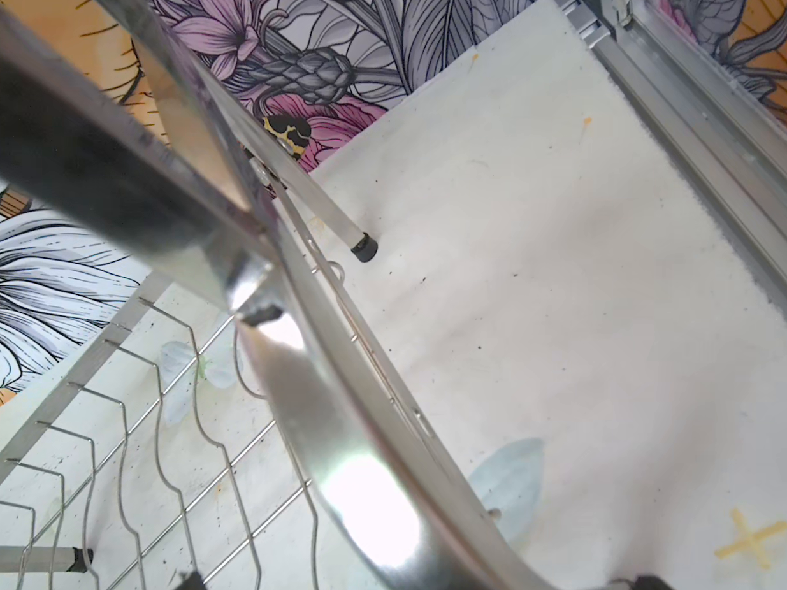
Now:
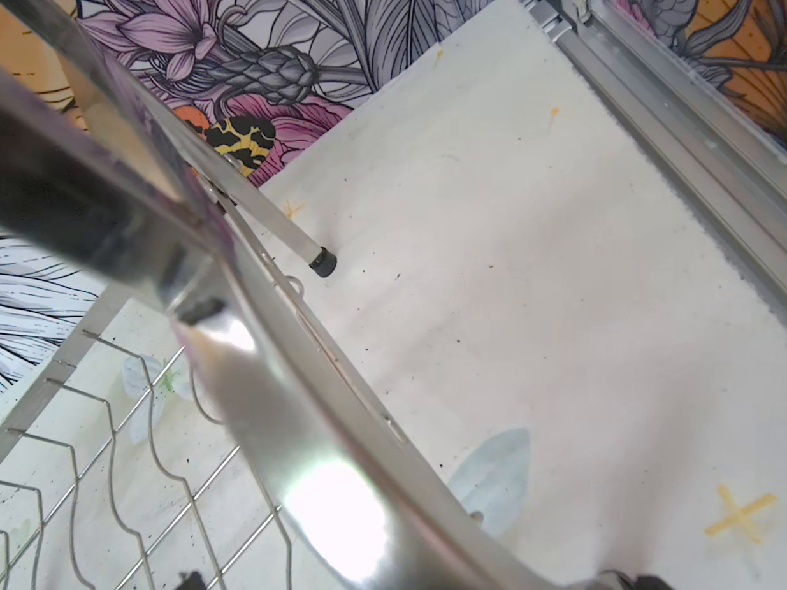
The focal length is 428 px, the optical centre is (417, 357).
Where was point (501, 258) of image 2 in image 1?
[526, 267]
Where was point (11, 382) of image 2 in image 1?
[57, 360]
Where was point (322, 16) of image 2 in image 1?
[361, 19]
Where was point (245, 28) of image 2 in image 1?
[285, 31]
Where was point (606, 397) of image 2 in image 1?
[624, 412]
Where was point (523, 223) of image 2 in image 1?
[550, 233]
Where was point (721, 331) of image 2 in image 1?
[744, 354]
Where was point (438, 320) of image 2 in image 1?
[461, 325]
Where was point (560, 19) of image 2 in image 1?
[599, 24]
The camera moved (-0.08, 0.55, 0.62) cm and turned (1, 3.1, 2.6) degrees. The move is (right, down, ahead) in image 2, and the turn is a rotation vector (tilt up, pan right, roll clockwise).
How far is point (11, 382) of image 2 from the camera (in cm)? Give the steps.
In image 1: (57, 360)
Lens distortion: small
With the camera's turn undone = (57, 360) rotated by (-1, -3.1, -2.6) degrees = (16, 385)
Disparity in x = 16 - 11 = 5 px, too small to triangulate
Depth: about 45.7 cm
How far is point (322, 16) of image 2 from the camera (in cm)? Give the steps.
In image 1: (361, 19)
Lens distortion: small, but non-square pixels can throw off triangulation
Depth: about 29.0 cm
